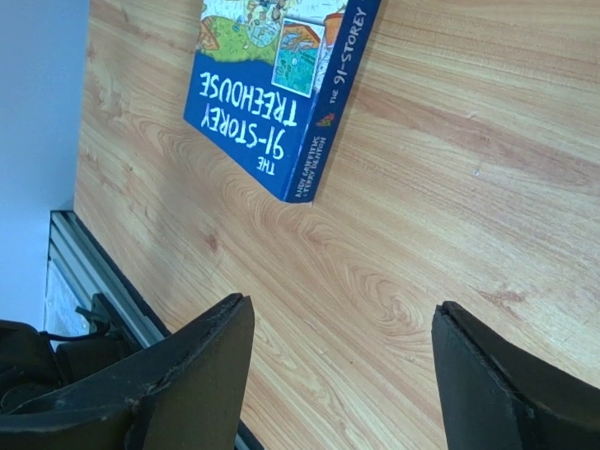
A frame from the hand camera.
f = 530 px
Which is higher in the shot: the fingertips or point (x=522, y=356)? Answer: the fingertips
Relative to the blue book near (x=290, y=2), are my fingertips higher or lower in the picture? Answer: lower
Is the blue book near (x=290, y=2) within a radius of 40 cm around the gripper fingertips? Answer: yes
